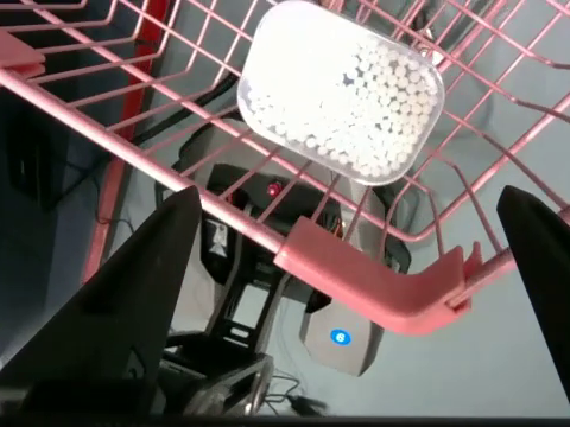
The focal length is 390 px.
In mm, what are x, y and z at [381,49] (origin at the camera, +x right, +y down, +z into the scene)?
(42, -71, 166)

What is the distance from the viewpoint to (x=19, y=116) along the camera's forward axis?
1.033 m

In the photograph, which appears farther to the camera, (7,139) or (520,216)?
(7,139)

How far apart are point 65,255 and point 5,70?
134.7 cm

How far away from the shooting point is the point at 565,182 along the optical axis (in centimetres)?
77.5

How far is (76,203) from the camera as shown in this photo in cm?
123.0

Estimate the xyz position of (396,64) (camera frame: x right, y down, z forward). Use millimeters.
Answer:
(48, -65, 167)

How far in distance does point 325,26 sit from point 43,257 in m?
1.518

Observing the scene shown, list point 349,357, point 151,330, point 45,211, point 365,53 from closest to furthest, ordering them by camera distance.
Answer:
point 151,330, point 365,53, point 349,357, point 45,211

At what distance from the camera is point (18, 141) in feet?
3.589

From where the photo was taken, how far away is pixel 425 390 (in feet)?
4.254

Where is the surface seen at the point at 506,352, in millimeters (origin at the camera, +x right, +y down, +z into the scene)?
(652, 413, 1097)

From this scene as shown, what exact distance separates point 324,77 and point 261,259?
0.729 metres

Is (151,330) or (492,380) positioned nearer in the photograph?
(151,330)

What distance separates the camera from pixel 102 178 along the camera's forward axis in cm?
115.8

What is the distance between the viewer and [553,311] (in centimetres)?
8.8

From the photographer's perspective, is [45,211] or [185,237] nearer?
[185,237]

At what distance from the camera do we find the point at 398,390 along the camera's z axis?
4.401 feet

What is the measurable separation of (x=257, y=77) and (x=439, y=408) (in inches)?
58.03

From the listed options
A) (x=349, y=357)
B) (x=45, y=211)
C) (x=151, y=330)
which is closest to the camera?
(x=151, y=330)

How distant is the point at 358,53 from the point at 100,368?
0.153m

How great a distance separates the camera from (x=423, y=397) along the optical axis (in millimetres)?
1319
